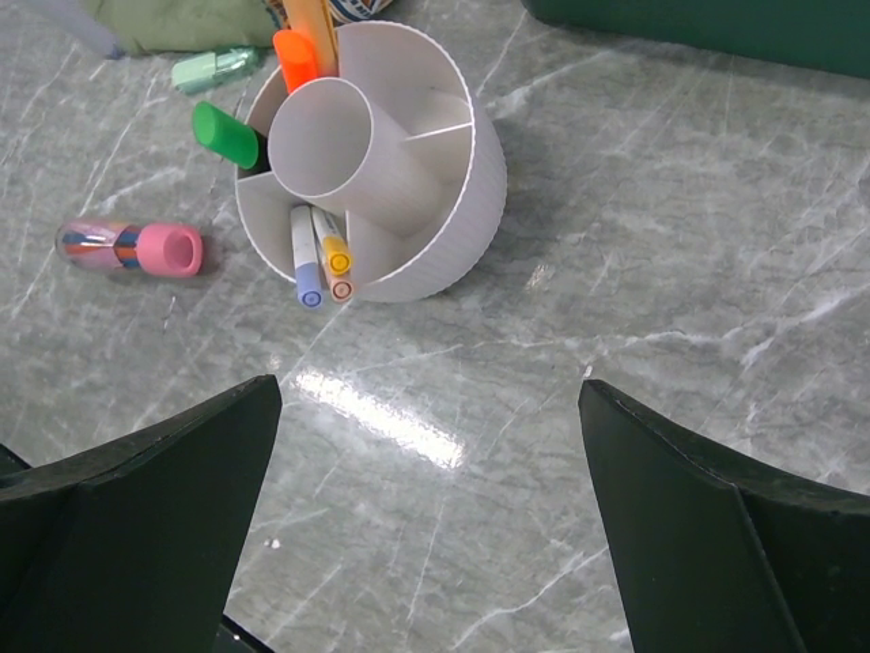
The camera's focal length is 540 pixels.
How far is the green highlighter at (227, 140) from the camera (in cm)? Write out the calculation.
Actual size: about 2.1 cm
Edges: (219, 155), (239, 121)
Size in the image = sqrt((239 - 219)^2 + (155 - 121)^2) = 39 px
Depth = focal length * actual size / size in the image = 540 * 2.1 / 39 = 29.1 cm
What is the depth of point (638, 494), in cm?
10.5
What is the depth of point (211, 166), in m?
0.447
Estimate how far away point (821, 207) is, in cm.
28.9
